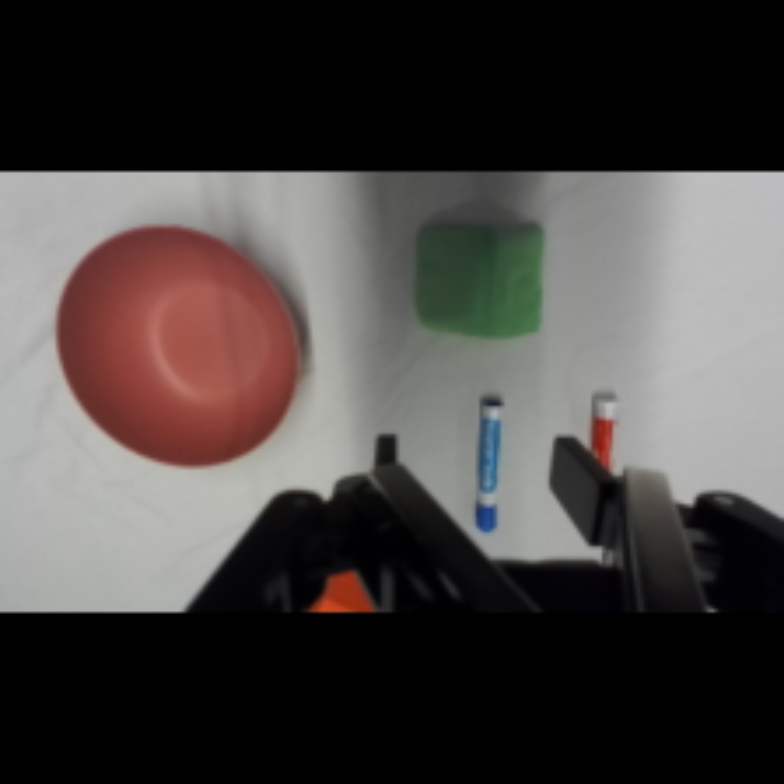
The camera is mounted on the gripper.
I'm about to grab the red bowl. How wide is it? Report lengths in cm.
Answer:
18.0
What's the as-the-crow-flies distance from the green block located at (481, 274) to the blue marker located at (491, 460)? Report lengths in cm.
Answer:
15.6
Would you mind estimating how wide the green block is? Report lengths in cm.
Answer:
9.7
In the actual world, the red bowl located at (176, 344) is how far from the red marker located at (603, 425)? Report lengths in cm.
Answer:
36.6
